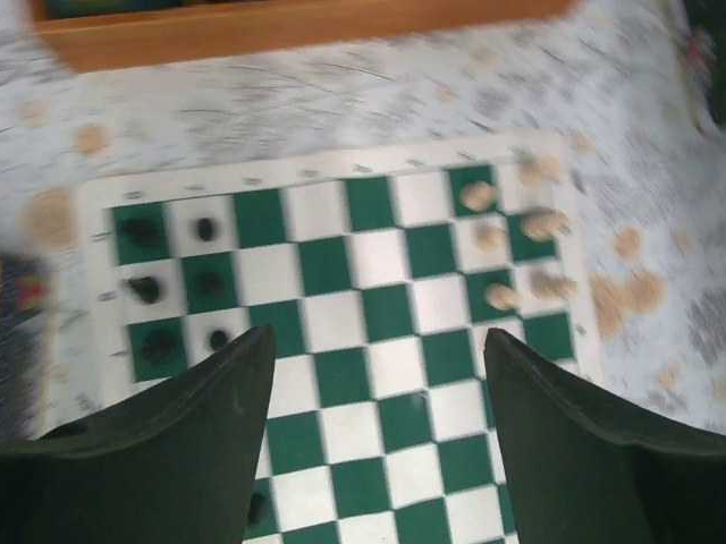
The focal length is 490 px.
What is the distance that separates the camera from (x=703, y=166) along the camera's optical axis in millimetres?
359

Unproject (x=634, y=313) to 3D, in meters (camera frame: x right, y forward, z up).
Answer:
(0.200, 0.347, -0.031)

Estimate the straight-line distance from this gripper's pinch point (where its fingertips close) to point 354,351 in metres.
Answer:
0.178

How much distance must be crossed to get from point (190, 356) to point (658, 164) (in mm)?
361

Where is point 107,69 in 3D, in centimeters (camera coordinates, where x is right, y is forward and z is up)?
(-16.2, 31.8, 12.9)

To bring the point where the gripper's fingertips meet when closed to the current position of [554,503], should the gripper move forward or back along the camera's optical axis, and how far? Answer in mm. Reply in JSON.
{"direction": "back", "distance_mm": 62}

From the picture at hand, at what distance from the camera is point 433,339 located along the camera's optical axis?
0.330m

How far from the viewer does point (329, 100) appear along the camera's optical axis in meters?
0.332

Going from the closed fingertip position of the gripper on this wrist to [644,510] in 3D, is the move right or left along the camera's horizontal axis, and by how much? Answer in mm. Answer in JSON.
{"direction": "right", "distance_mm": 28}

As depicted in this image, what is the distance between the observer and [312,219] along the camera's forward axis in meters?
0.325

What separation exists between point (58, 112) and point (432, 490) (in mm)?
343

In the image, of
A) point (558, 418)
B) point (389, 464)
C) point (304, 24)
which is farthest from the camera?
point (389, 464)

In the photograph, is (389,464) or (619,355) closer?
(389,464)

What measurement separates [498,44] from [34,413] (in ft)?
1.280

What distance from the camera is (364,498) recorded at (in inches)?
12.60

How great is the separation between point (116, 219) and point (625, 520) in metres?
0.321

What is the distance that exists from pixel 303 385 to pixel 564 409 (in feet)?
0.829

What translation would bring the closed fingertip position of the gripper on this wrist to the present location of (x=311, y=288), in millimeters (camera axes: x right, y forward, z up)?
(-40, 174, 10)

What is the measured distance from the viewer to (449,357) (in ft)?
1.084

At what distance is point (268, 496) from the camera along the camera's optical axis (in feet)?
1.031

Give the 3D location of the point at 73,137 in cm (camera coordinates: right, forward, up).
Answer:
(-18.1, 31.4, 8.4)

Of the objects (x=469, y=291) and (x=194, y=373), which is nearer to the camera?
(x=194, y=373)

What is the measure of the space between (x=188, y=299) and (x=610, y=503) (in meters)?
0.289

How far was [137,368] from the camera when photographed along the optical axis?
0.310 m

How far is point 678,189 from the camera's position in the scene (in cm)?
35.6

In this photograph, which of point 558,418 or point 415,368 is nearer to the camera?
point 558,418

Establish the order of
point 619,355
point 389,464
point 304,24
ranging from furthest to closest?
1. point 619,355
2. point 389,464
3. point 304,24
